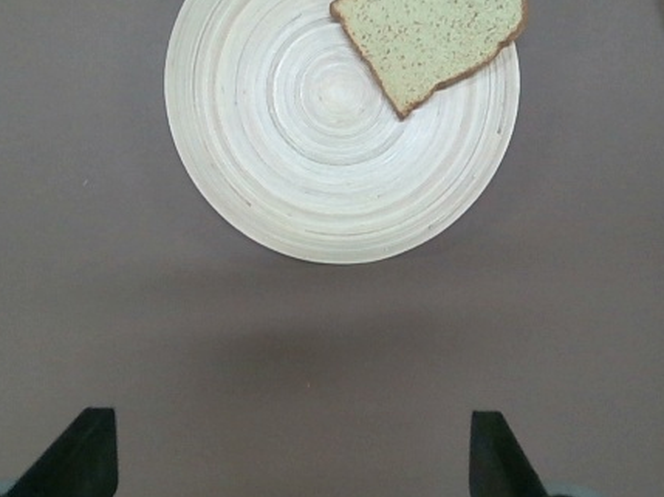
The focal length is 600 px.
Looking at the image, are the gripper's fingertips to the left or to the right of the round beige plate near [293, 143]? Right
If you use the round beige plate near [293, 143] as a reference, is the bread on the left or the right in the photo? Right
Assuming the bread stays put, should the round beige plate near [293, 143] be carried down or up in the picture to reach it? Up
